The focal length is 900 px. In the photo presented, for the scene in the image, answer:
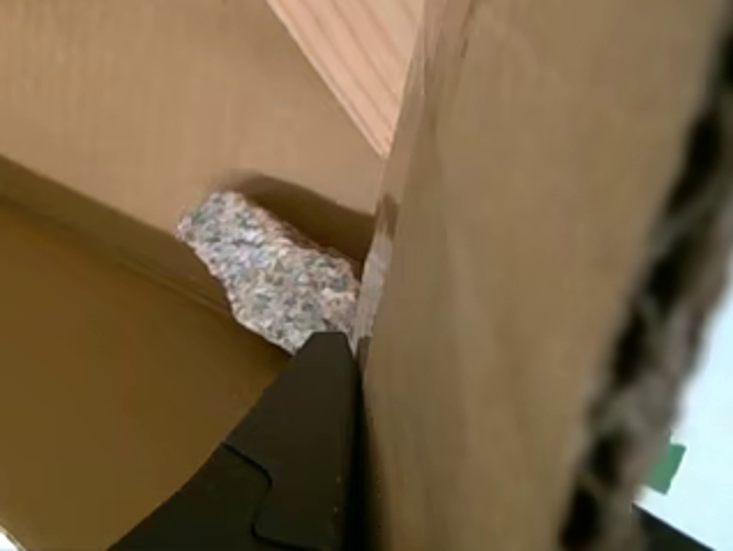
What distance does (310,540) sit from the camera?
0.201 ft

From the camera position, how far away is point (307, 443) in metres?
0.077

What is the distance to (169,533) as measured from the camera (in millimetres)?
61

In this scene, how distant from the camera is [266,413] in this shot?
0.271 feet

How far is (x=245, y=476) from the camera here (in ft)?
0.230
